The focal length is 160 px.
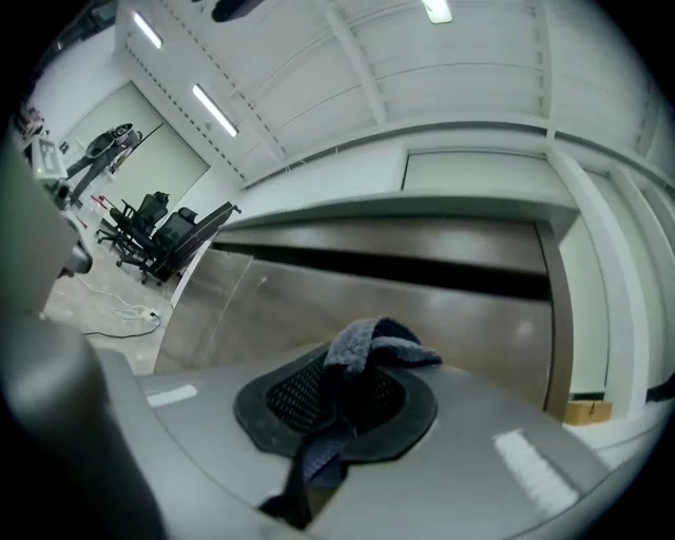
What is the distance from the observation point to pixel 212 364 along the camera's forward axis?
0.16m

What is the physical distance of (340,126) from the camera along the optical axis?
64.46 inches

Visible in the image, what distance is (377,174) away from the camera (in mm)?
1187

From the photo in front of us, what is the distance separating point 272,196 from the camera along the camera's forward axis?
200.3 centimetres

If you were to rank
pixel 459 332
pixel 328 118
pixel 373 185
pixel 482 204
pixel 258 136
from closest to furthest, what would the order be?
pixel 459 332 < pixel 482 204 < pixel 373 185 < pixel 328 118 < pixel 258 136

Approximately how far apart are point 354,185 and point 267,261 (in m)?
1.22

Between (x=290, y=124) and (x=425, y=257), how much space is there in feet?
9.06

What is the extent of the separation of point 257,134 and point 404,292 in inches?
118.27

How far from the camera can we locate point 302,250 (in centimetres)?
19.5

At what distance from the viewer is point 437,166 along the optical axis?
3.814ft

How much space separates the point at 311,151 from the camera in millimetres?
1959

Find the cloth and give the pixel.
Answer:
[364, 349]

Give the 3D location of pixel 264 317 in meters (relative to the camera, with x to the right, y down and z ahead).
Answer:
(-0.087, 0.059, 0.162)

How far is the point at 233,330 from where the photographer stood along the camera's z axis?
17.6 cm

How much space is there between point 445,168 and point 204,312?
173.6 cm

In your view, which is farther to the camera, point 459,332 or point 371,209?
point 371,209

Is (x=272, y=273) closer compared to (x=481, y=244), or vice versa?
(x=481, y=244)

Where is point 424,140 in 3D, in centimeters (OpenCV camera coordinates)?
(83.2, -125.3, 123.5)
